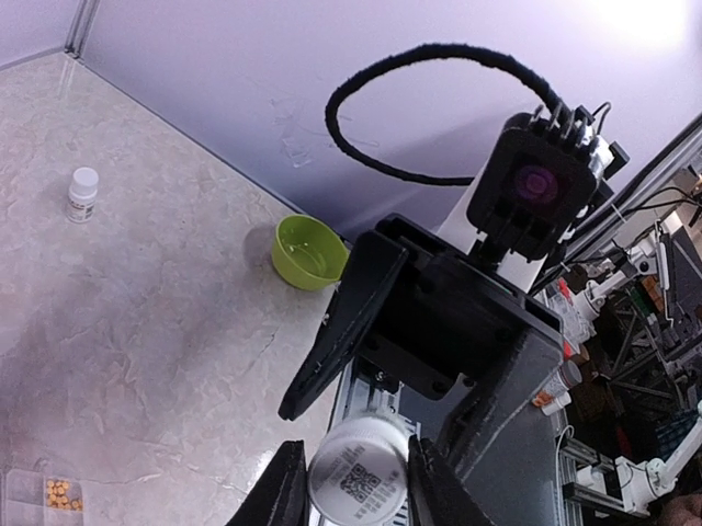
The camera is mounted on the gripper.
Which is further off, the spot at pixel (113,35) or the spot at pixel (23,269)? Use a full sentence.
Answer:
As for the spot at pixel (113,35) and the spot at pixel (23,269), the farther away is the spot at pixel (113,35).
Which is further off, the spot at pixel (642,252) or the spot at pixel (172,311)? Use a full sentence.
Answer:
As for the spot at pixel (642,252) and the spot at pixel (172,311), the farther away is the spot at pixel (642,252).
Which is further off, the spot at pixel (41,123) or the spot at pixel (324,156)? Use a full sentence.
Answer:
As for the spot at pixel (41,123) and the spot at pixel (324,156), the farther away is the spot at pixel (324,156).
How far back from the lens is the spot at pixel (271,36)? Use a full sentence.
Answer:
From where the picture was taken, the spot at pixel (271,36) is about 21.3 inches away.
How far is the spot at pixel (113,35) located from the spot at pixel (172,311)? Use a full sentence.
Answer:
The segment joining the spot at pixel (113,35) and the spot at pixel (172,311) has a length of 23.1 inches.
